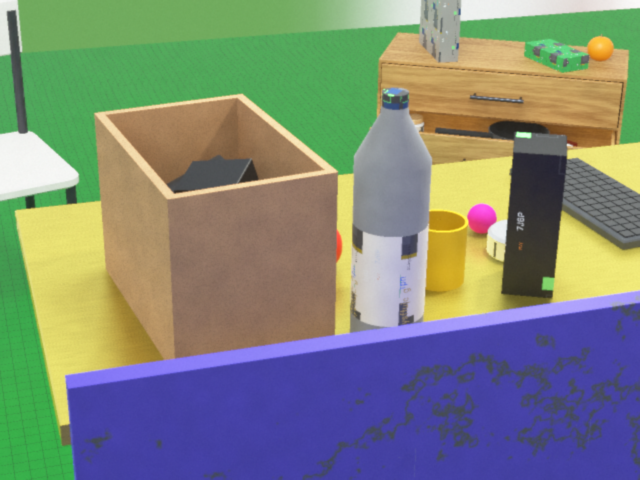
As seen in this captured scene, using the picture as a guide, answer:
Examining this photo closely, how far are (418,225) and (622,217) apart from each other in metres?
0.51

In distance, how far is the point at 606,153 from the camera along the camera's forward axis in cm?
202.5

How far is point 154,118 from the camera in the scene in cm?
154.4

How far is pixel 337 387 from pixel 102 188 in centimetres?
66.8

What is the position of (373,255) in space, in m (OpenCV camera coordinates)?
(0.061, 0.018, 1.361)

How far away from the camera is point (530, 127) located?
3.45 metres

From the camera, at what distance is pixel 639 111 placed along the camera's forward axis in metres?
5.13

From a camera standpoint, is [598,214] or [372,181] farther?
[598,214]

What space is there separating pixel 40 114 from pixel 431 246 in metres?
3.75

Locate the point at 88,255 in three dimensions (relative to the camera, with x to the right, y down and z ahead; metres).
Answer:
(-0.318, 0.021, 1.649)

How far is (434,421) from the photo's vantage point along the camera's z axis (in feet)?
3.36

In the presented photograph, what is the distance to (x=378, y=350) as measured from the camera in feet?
3.20

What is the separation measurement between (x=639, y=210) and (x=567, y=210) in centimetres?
10.4

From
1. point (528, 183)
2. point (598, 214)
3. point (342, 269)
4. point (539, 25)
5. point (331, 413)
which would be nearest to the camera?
point (331, 413)

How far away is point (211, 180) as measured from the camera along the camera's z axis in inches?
54.70

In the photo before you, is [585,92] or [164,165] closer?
[164,165]

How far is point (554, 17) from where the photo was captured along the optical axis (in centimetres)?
653.9
